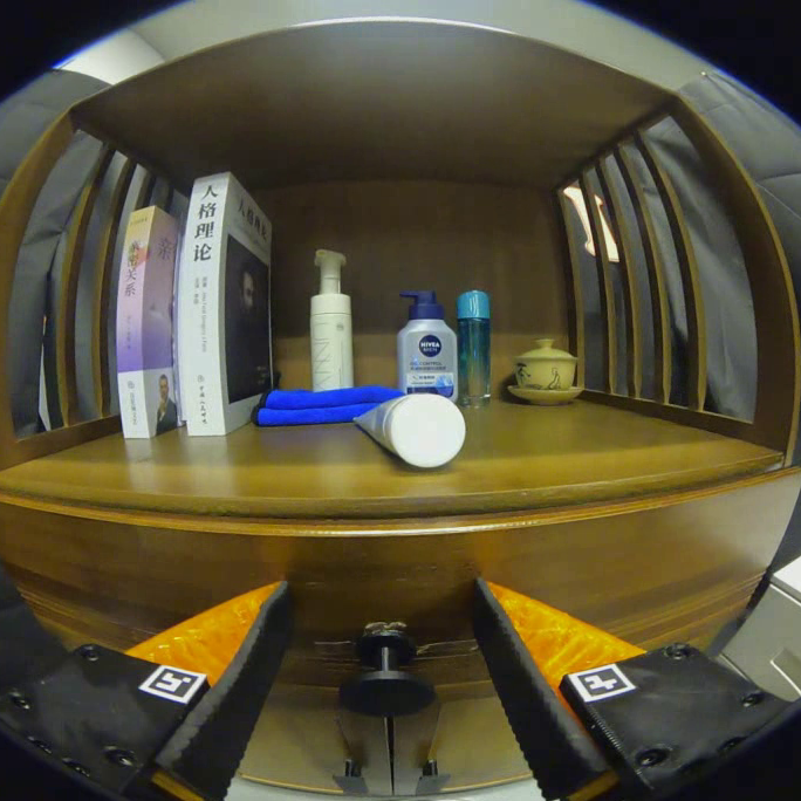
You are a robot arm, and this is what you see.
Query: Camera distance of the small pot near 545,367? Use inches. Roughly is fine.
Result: 16 inches.
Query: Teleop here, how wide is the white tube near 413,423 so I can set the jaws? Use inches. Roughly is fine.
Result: 2 inches.
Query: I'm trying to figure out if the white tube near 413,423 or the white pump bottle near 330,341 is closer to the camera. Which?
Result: The white tube.
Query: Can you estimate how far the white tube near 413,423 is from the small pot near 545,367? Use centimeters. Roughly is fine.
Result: 27 centimeters.
